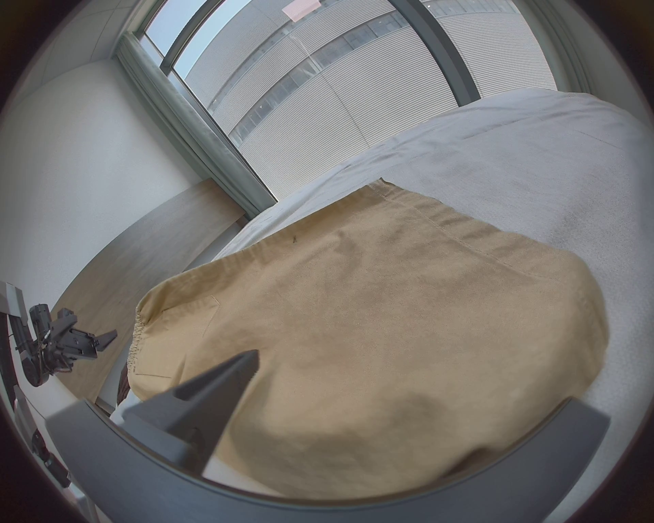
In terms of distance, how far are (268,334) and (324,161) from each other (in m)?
1.126

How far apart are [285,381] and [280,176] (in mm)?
1286

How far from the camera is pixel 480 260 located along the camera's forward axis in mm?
69

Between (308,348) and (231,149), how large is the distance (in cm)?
139.5

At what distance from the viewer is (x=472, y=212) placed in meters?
0.101

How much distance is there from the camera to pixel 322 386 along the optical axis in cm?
7.5

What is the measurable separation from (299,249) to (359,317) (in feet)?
0.426

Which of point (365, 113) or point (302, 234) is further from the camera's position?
point (365, 113)

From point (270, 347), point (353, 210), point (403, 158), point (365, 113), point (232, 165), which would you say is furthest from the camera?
point (232, 165)

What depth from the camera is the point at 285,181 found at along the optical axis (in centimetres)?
115.5

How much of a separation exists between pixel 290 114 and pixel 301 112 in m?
0.079

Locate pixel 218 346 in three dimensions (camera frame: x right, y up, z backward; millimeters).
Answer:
(-81, -63, -112)

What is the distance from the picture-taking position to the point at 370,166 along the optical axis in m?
0.389

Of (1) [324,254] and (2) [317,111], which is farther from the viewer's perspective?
(2) [317,111]

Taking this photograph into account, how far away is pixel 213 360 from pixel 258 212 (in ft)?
4.185

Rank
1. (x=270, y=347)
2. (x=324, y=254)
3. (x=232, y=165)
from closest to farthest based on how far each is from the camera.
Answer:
(x=270, y=347), (x=324, y=254), (x=232, y=165)

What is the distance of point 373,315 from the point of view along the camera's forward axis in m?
0.085

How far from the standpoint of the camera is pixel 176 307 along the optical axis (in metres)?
0.228

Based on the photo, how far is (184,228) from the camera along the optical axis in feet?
2.817

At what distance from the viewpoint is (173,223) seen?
811mm

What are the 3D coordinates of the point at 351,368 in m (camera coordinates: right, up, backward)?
(0.012, -0.051, -0.076)

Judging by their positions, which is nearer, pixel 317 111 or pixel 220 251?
pixel 317 111

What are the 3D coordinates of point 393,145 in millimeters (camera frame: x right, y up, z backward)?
(207, 354, -458)
